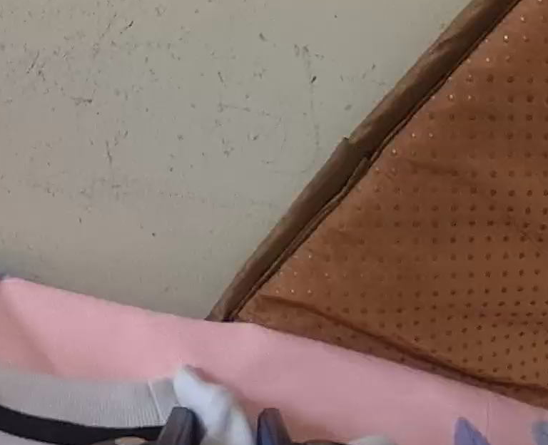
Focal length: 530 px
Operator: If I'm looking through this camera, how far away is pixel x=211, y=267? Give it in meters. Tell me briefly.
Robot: Seen from the camera, pixel x=211, y=267 lies at a depth of 0.193 m.
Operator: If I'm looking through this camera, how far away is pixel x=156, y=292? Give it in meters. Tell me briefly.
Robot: Seen from the camera, pixel x=156, y=292 lies at a depth of 0.199 m.
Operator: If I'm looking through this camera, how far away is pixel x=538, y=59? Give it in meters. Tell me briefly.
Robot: Seen from the camera, pixel x=538, y=59 lies at a depth of 0.142 m.
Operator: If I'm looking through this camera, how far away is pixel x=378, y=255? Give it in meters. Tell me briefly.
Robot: Seen from the camera, pixel x=378, y=255 lies at a depth of 0.174 m.
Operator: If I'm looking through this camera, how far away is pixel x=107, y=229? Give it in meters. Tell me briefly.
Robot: Seen from the camera, pixel x=107, y=229 lies at a depth of 0.189 m.
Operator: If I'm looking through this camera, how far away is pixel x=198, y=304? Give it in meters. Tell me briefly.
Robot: Seen from the camera, pixel x=198, y=304 lies at a depth of 0.201 m.
